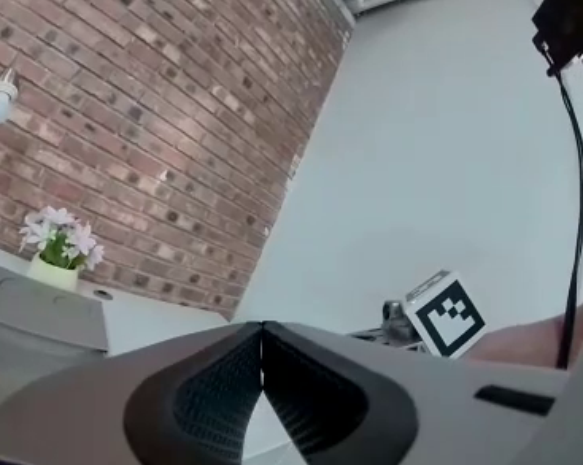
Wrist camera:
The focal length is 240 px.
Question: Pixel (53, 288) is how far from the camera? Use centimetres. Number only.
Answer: 35.2

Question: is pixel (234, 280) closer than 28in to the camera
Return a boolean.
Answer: False

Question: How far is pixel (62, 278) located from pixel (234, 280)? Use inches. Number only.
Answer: 25.7

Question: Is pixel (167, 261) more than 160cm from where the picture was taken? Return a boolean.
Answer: False

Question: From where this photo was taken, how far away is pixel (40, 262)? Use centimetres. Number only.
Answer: 36.2

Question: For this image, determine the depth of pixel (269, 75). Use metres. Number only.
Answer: 0.881

